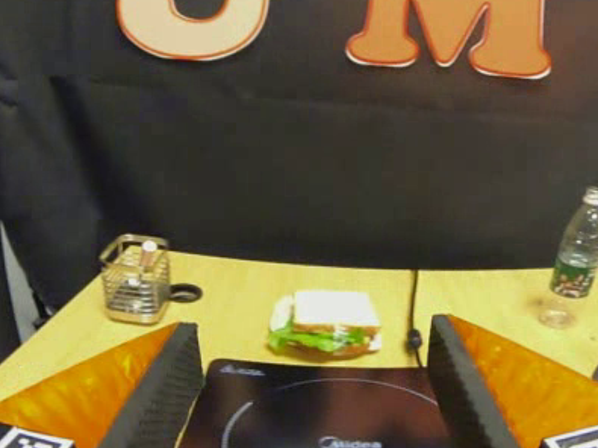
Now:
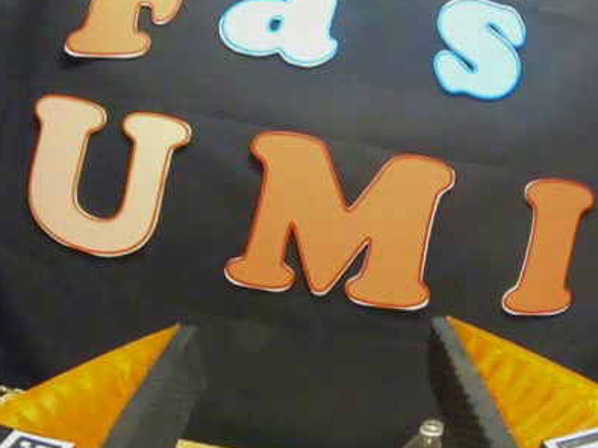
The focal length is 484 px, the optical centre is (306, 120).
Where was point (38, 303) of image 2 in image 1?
[142, 138]
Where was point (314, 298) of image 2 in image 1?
[440, 71]
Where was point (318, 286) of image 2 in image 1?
[443, 57]
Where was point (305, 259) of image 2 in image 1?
[427, 28]
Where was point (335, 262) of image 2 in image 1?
[457, 30]
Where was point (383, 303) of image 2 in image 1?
[508, 72]
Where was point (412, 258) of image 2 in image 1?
[530, 23]
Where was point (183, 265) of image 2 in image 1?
[302, 52]
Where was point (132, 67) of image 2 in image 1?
out of view
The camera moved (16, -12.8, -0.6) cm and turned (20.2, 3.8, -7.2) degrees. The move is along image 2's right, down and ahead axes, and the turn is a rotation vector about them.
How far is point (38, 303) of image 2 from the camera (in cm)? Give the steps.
Match in image 1: (142, 138)
Lens distortion: too large to triangulate
Depth ≈ 77.1 cm
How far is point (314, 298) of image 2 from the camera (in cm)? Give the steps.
Match in image 1: (440, 71)
Lens distortion: too large to triangulate
Depth ≈ 79.3 cm
